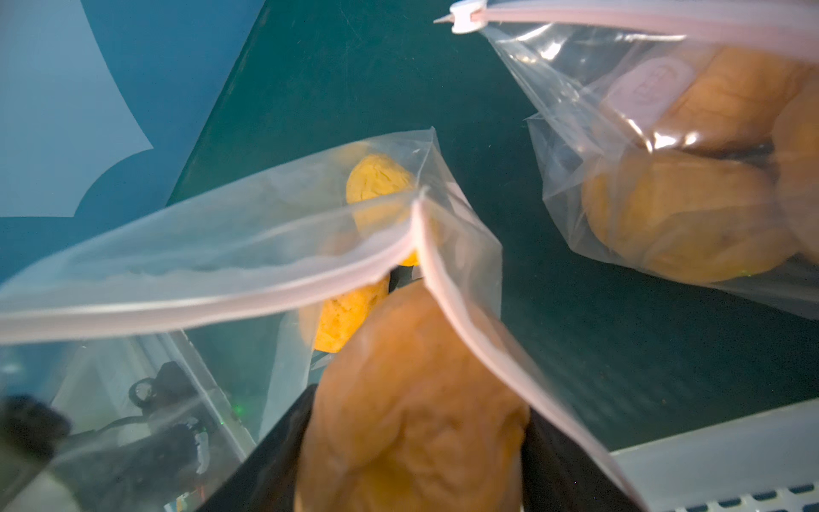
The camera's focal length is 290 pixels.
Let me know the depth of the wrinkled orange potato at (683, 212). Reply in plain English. 13.7 cm or so.
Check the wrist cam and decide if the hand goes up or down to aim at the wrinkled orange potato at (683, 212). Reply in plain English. Move the hand up.
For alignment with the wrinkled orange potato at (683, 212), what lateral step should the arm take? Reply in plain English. Something like 13.0 cm right.
